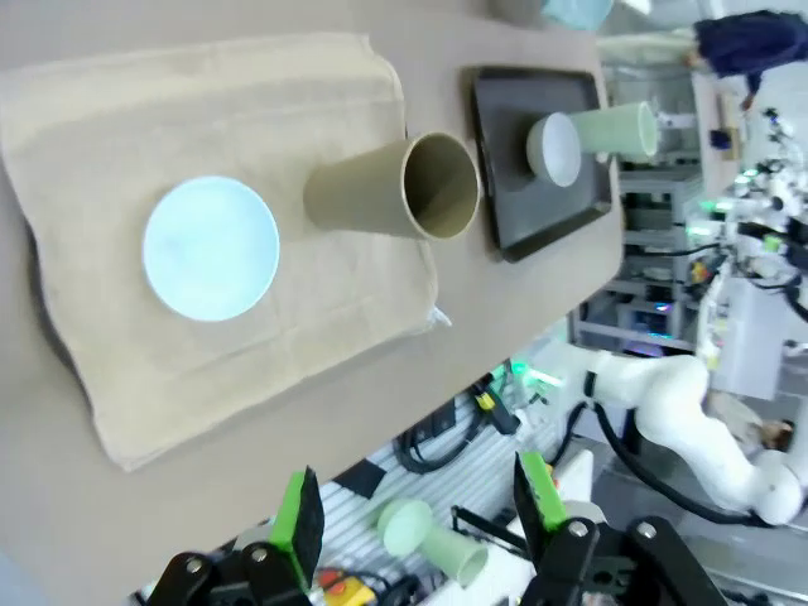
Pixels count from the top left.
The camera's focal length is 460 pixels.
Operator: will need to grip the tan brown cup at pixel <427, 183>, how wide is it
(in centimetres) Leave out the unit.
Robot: 7.1
